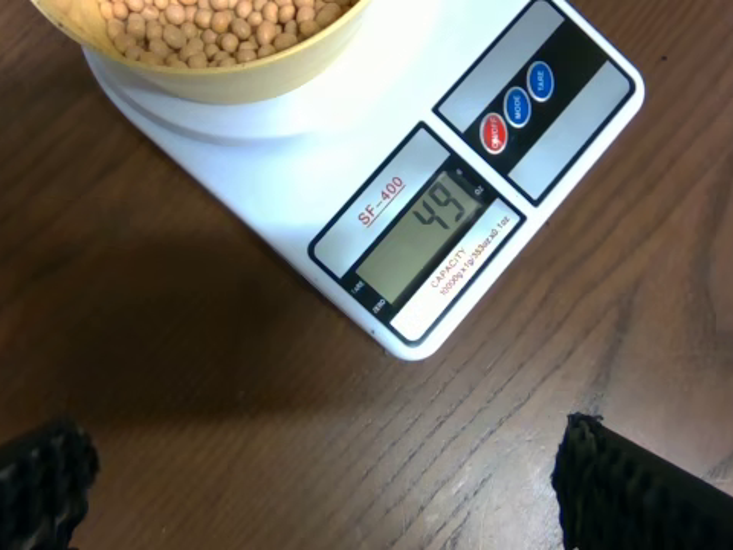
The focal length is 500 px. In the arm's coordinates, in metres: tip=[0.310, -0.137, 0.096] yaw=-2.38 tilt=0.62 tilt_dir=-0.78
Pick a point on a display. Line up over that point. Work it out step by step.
Display: pixel (442, 211)
Spot straight below the gripper: (330, 406)
Offset right in the picture ~ 0.041 m
Offset up in the picture ~ 0.072 m
Picture right, in the arm's axes = (cos(yaw), sin(yaw)) = (cos(-2.38), sin(-2.38)) = (-0.724, -0.690)
Picture up, in the arm's axes = (-sin(yaw), cos(yaw)) = (0.690, -0.724)
Move = offset right * picture right + offset up * picture up = 0.041 * (-0.724, -0.690) + 0.072 * (0.690, -0.724) = (0.020, -0.080) m
New position = tip + move = (0.310, -0.137) + (0.020, -0.080) = (0.330, -0.217) m
Distance to move = sqrt(0.020**2 + (-0.080)**2) = 0.082 m
Lined up before moving (within 0.02 m)? 0.082 >= 0.02, so no
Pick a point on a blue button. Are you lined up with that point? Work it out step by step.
Blue button: pixel (541, 78)
Spot straight below the gripper: (330, 406)
Offset right in the picture ~ 0.080 m
Offset up in the picture ~ 0.126 m
Picture right, in the arm's axes = (cos(yaw), sin(yaw)) = (cos(-2.38), sin(-2.38)) = (-0.724, -0.690)
Picture up, in the arm's axes = (-sin(yaw), cos(yaw)) = (0.690, -0.724)
Move = offset right * picture right + offset up * picture up = 0.080 * (-0.724, -0.690) + 0.126 * (0.690, -0.724) = (0.029, -0.146) m
New position = tip + move = (0.310, -0.137) + (0.029, -0.146) = (0.339, -0.283) m
Distance to move = sqrt(0.029**2 + (-0.146)**2) = 0.149 m
Lined up (within 0.02 m)? 0.149 >= 0.02, so no
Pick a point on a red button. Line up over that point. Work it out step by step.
Red button: pixel (494, 124)
Spot straight below the gripper: (330, 406)
Offset right in the picture ~ 0.061 m
Offset up in the picture ~ 0.106 m
Picture right, in the arm's axes = (cos(yaw), sin(yaw)) = (cos(-2.38), sin(-2.38)) = (-0.724, -0.690)
Picture up, in the arm's axes = (-sin(yaw), cos(yaw)) = (0.690, -0.724)
Move = offset right * picture right + offset up * picture up = 0.061 * (-0.724, -0.690) + 0.106 * (0.690, -0.724) = (0.029, -0.119) m
New position = tip + move = (0.310, -0.137) + (0.029, -0.119) = (0.339, -0.256) m
Distance to move = sqrt(0.029**2 + (-0.119)**2) = 0.122 m
Lined up before moving (within 0.02 m)? 0.122 >= 0.02, so no
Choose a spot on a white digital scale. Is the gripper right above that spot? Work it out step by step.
White digital scale: pixel (397, 170)
Spot straight below the gripper: (330, 406)
Offset right in the picture ~ 0.024 m
Offset up in the picture ~ 0.086 m
Picture right, in the arm's axes = (cos(yaw), sin(yaw)) = (cos(-2.38), sin(-2.38)) = (-0.724, -0.690)
Picture up, in the arm's axes = (-sin(yaw), cos(yaw)) = (0.690, -0.724)
Move = offset right * picture right + offset up * picture up = 0.024 * (-0.724, -0.690) + 0.086 * (0.690, -0.724) = (0.042, -0.079) m
New position = tip + move = (0.310, -0.137) + (0.042, -0.079) = (0.352, -0.216) m
Distance to move = sqrt(0.042**2 + (-0.079)**2) = 0.089 m
Lined up (within 0.02 m)? 0.089 >= 0.02, so no
